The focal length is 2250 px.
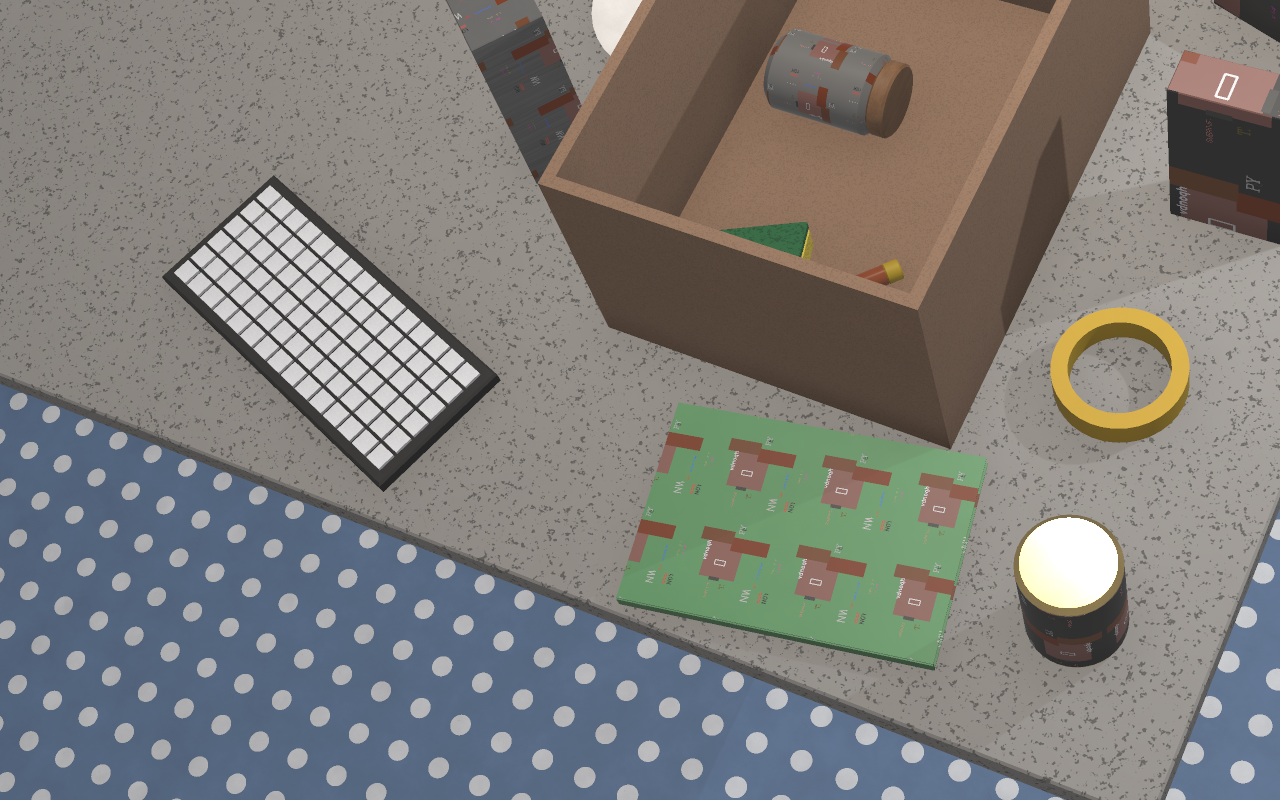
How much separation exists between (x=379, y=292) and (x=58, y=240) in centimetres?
32.4

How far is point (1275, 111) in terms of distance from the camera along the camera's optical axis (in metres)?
1.572

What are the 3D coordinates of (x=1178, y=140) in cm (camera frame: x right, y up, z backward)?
(39.4, 19.0, -165.1)

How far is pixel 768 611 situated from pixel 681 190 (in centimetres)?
37.2

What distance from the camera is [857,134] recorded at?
6.042 ft

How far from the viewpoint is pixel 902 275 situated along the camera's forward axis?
5.779 ft

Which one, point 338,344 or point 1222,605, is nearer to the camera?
point 1222,605

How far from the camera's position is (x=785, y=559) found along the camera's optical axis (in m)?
1.679

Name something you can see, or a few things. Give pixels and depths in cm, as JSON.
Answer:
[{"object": "jar", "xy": [838, 84], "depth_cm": 179.2}, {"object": "box", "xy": [521, 73], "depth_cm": 177.0}]

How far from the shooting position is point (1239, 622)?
2416 millimetres

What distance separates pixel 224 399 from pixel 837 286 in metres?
0.587

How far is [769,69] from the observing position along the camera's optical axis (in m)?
1.816

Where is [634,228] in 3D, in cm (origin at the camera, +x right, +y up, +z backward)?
(-0.4, 12.3, -161.4)

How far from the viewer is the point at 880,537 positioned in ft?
5.478

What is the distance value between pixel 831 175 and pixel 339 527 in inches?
42.47

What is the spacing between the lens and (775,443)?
172.4cm

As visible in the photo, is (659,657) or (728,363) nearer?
(728,363)
